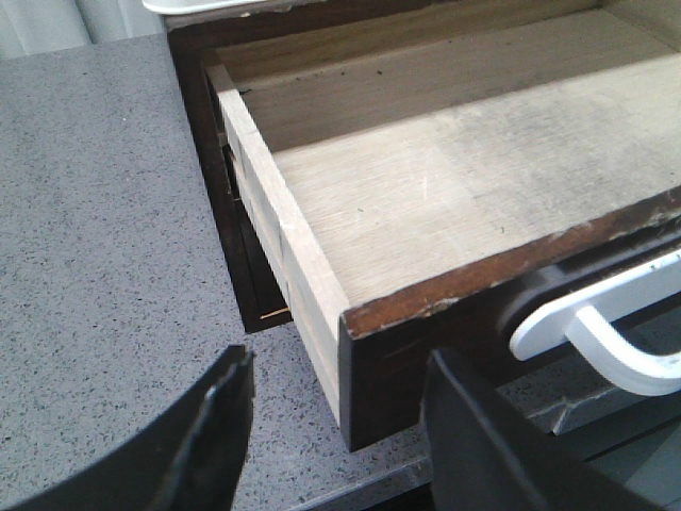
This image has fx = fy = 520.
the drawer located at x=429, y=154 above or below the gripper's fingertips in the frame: above
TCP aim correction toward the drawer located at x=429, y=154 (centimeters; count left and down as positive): (-5.2, -1.1)
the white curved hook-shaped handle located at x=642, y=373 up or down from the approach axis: down
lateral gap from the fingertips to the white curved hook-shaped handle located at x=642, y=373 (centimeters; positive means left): -8.9
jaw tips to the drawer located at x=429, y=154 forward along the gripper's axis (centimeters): 19.2
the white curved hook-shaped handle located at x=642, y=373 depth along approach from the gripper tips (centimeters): 3.2
